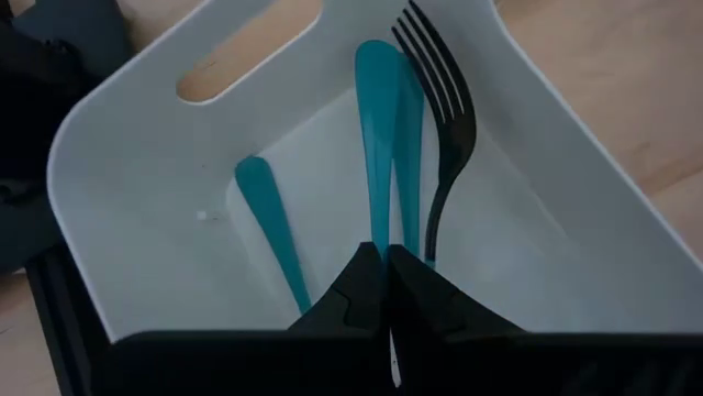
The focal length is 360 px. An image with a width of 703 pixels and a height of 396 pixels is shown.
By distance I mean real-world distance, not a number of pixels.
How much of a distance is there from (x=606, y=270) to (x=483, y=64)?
0.318ft

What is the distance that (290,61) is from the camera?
0.144m

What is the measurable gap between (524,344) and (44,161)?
0.684 feet

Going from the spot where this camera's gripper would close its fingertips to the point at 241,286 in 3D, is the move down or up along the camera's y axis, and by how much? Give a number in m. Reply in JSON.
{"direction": "down", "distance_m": 0.020}

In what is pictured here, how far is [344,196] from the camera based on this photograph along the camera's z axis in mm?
167

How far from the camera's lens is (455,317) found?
6.3 centimetres

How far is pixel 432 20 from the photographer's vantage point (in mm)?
144

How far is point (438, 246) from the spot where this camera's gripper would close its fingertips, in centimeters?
5.5

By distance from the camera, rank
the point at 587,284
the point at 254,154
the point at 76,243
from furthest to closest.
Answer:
the point at 254,154 > the point at 587,284 > the point at 76,243

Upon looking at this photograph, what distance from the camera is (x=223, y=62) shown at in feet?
0.612

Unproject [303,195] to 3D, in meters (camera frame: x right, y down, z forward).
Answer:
(-0.024, -0.003, 0.171)

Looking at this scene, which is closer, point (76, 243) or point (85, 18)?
point (76, 243)

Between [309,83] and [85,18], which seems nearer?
[309,83]

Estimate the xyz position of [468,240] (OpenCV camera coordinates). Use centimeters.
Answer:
(5.0, 1.7, 15.6)

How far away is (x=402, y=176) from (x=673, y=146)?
11.3 centimetres

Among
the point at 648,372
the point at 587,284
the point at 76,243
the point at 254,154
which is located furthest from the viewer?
the point at 254,154

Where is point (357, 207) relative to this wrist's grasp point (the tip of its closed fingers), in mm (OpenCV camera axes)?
(-8, -16, 56)

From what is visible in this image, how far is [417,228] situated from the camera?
0.156 m

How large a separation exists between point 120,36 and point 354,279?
0.603 feet

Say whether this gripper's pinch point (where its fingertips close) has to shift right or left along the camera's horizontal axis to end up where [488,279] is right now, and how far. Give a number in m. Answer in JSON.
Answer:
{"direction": "right", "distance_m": 0.048}

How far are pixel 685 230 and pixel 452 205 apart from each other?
93 millimetres

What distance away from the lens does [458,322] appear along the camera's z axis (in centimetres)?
6.1

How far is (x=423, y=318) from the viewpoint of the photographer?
66 mm

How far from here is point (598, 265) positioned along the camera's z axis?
5.73 inches

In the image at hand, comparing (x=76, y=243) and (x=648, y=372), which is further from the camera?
(x=76, y=243)

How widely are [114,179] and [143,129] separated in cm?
2.2

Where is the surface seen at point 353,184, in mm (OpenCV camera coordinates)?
(0, -8, 167)
